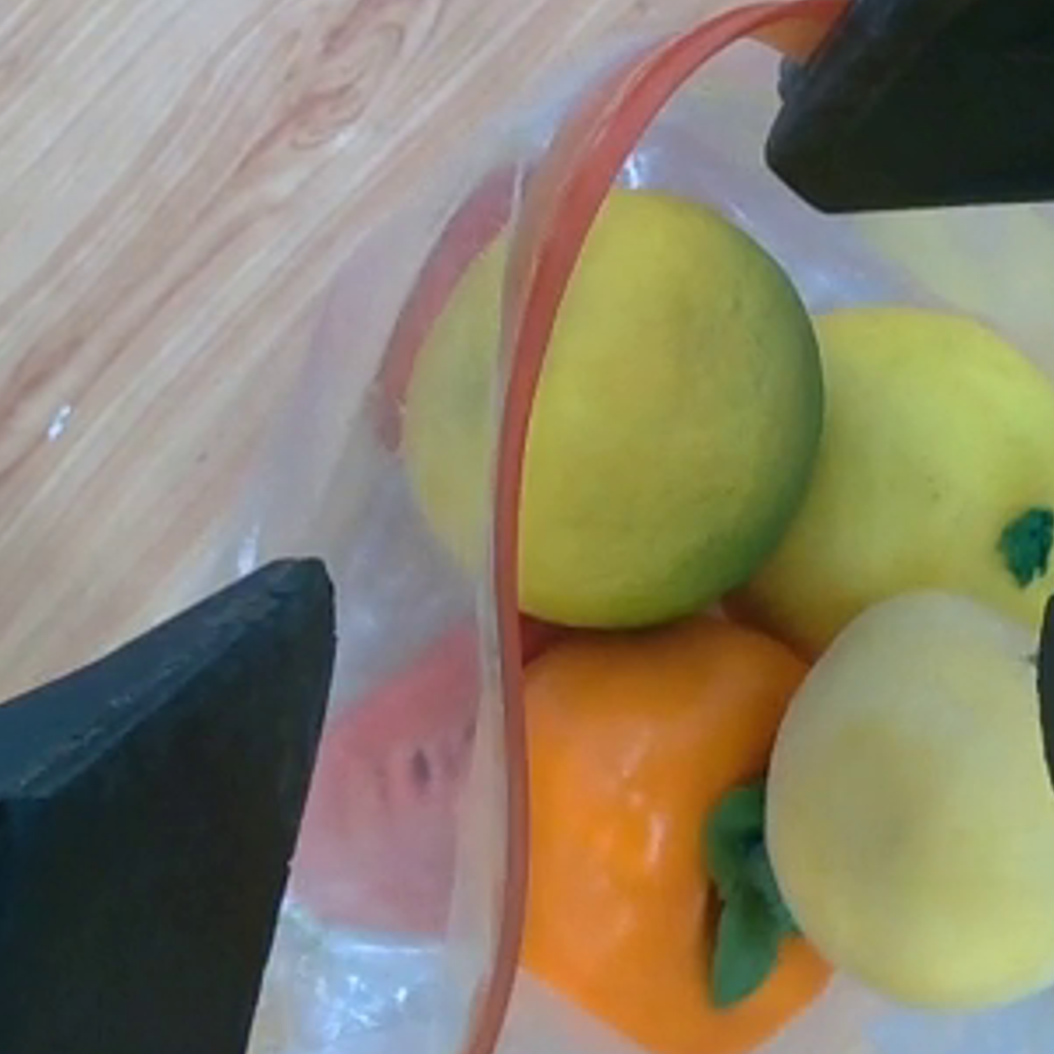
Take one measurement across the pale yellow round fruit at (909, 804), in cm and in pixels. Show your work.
Actual span ≈ 6.1 cm
Endpoints: (874, 606), (947, 1010)
Span in pixels = sqrt((947 - 874)^2 + (1010 - 606)^2) = 411 px
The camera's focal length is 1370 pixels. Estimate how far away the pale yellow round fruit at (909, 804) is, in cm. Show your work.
Distance = focal length * actual span / span in pixels = 1370 * 6.1 / 411 = 20.3 cm
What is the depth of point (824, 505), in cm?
24.3
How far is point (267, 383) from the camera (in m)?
0.362
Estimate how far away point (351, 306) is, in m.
0.368
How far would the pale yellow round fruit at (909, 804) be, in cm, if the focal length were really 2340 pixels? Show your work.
Distance = focal length * actual span / span in pixels = 2340 * 6.1 / 411 = 34.7 cm
